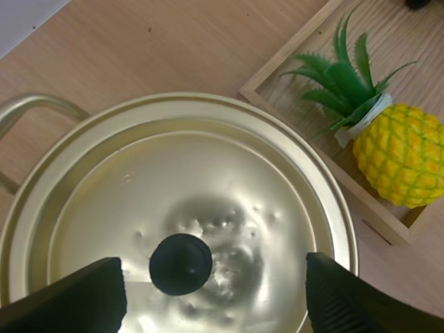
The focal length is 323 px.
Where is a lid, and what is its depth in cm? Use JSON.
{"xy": [255, 190], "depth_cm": 16.5}
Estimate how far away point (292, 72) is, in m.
0.209
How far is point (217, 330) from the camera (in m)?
0.152
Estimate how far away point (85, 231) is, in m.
0.155
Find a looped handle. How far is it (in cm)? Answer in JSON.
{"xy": [15, 116], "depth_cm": 13.9}
